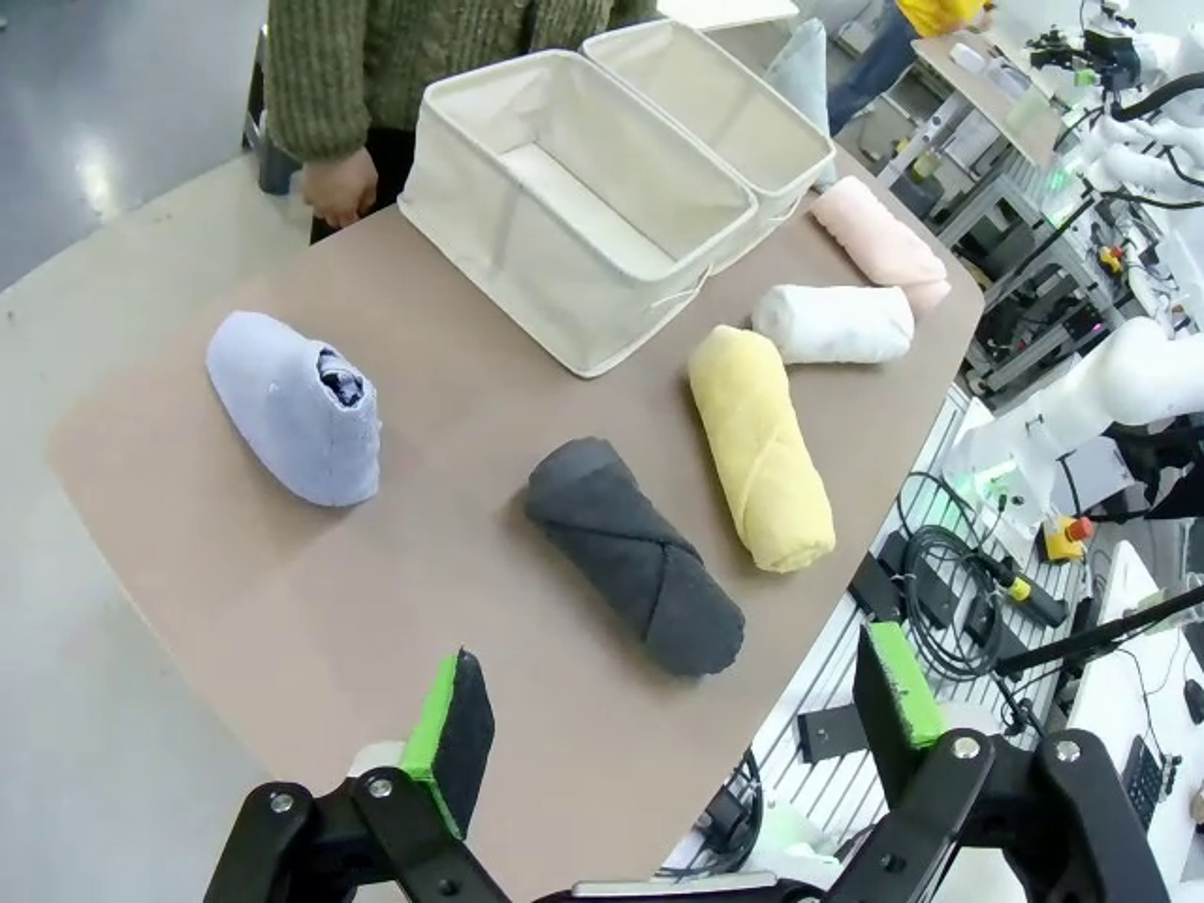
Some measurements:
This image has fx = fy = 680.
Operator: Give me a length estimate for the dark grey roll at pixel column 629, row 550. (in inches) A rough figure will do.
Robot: Approx. 8 in.
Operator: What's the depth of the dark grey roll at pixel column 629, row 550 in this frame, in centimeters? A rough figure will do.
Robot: Approx. 49 cm.
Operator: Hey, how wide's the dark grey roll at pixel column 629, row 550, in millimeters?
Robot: Approx. 74 mm.
